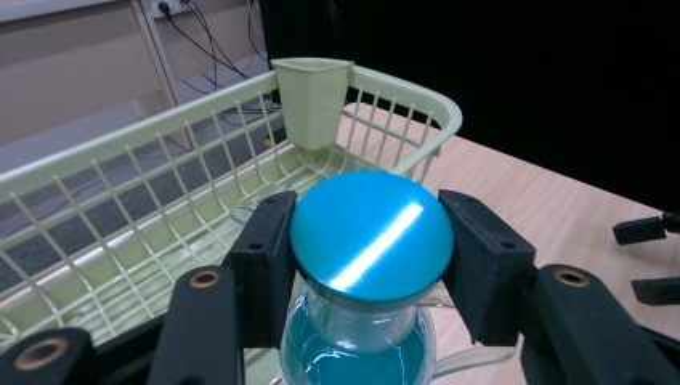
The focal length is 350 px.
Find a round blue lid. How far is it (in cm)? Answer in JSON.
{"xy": [371, 230], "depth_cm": 8.2}
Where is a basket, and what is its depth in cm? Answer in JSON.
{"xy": [95, 271], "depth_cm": 33.3}
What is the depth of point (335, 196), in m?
0.089
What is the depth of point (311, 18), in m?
1.338
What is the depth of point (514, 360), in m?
0.299
